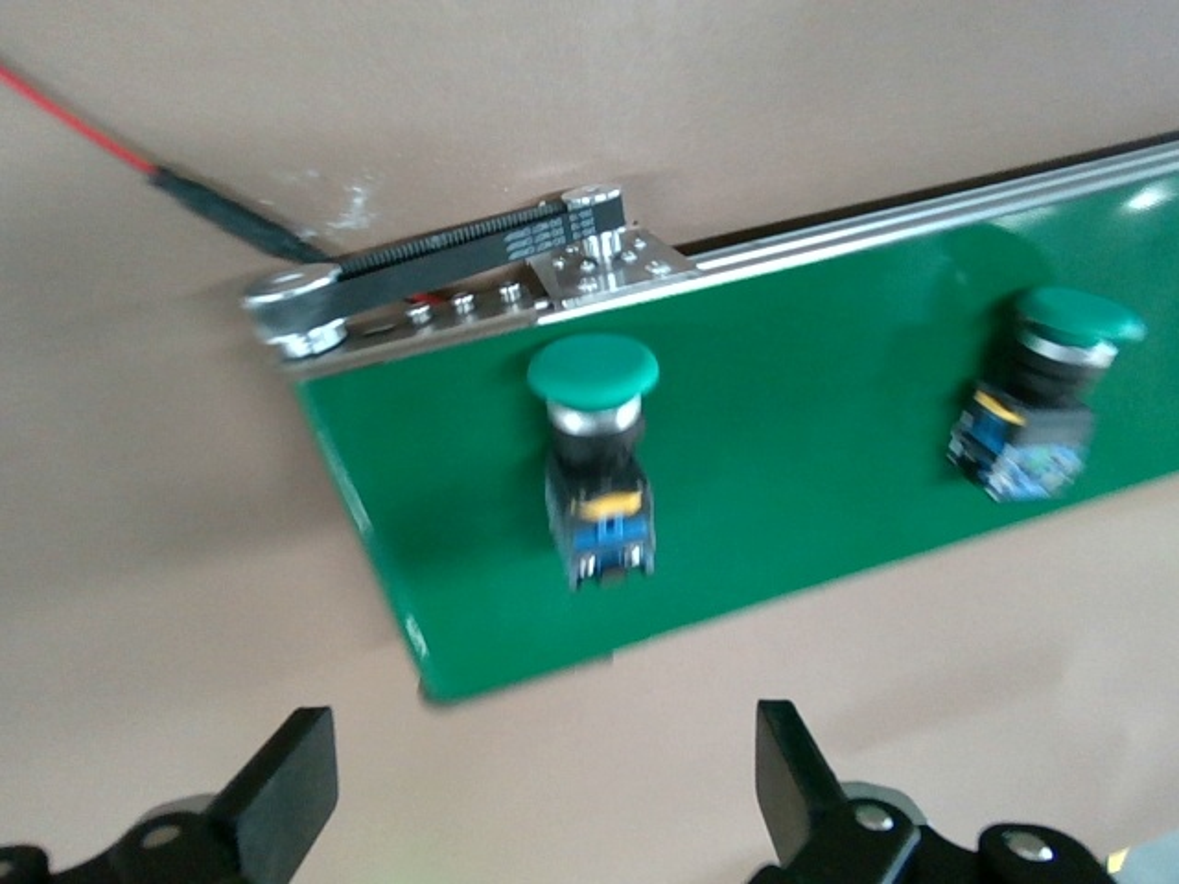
Guess how far the green-capped button at (586, 372) is from the lens. Roughly is fine. Answer in a sentence.
The green-capped button at (586, 372) sits 217 millimetres from the camera.
What's the physical length of the green-capped button at (586, 372)? Roughly is fine. Answer in a sentence.
The span of the green-capped button at (586, 372) along its longest direction is 41 millimetres.
Let me know the depth of the green tray. Roughly is fine. Answer in a sentence.
The range from the camera to the green tray is 260 millimetres.
